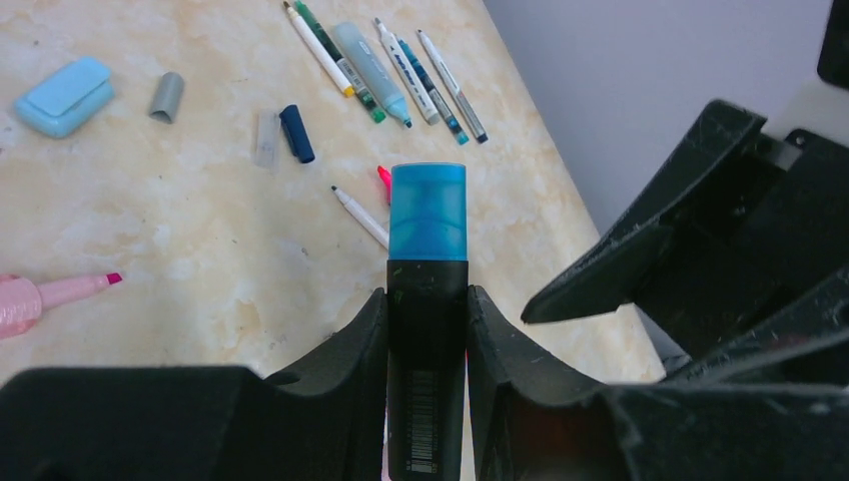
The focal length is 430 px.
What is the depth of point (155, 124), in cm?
25.6
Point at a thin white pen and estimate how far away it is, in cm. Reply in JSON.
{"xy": [351, 205], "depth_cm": 31.7}
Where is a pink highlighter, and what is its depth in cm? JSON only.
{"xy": [27, 300], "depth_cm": 18.6}
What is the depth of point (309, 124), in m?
0.325
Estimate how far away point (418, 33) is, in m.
0.443
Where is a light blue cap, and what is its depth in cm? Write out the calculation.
Location: (429, 184)
Opposite edges: (427, 260), (429, 164)
Size in pixels = √((429 − 427)² + (260 − 164)²) = 96 px
Physical size ≈ 3.2 cm
Distance from the camera = focal length × physical size ÷ size in pixels = 430 × 3.2 ÷ 96 = 14.3 cm
